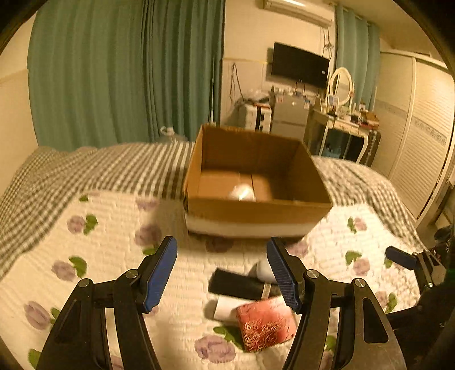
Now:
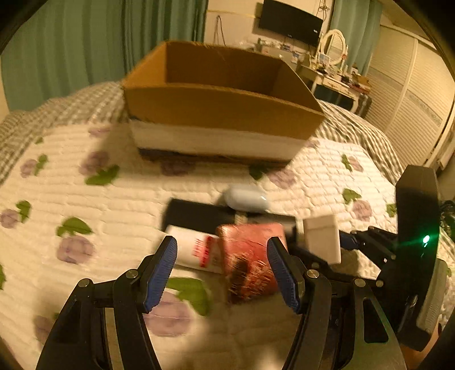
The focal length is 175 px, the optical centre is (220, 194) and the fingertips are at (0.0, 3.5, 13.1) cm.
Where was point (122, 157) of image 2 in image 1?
[172, 233]
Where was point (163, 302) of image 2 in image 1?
[216, 342]
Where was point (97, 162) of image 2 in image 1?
[150, 235]
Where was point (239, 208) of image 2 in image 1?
[266, 280]
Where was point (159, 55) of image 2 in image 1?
[199, 144]
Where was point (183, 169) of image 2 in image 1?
[223, 246]
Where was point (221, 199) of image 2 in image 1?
[252, 271]
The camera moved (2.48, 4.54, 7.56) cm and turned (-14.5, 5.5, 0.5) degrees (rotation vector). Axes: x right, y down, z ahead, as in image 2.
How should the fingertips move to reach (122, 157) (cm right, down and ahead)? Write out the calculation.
In image 1: (172, 233)
Lens distortion: too large to triangulate
Estimated depth ≈ 20.6 cm
Right of the camera ≈ -13.3 cm
Down from the camera ≈ -5.1 cm
From the fingertips = (right, down, depth) − fingertips = (-13.3, -5.1, 20.6) − (0.0, 3.5, 13.1) = (-13.3, -8.6, 7.5) cm
Between the fingers? no
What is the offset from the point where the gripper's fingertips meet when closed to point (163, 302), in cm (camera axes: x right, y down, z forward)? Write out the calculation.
In image 1: (216, 342)
Lens distortion: too large to triangulate
Estimated depth ≈ 11.6 cm
Right of the camera ≈ -4.6 cm
Down from the camera ≈ 8.6 cm
From the fingertips = (right, down, depth) − fingertips = (-4.6, 8.6, 11.6) − (0.0, 3.5, 13.1) = (-4.6, 5.1, -1.5) cm
Between the fingers? no
